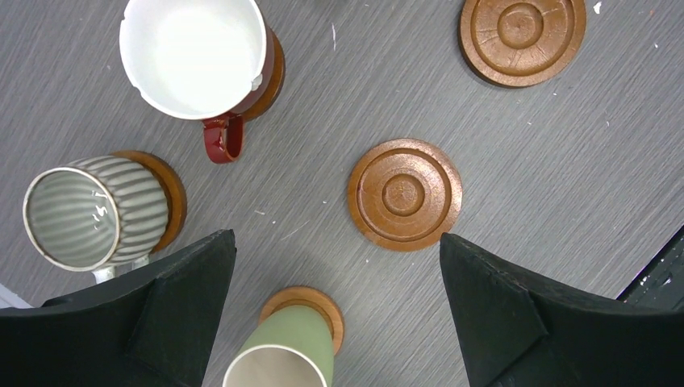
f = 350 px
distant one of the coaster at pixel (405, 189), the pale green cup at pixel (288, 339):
The coaster.
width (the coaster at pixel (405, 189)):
10.8 cm.
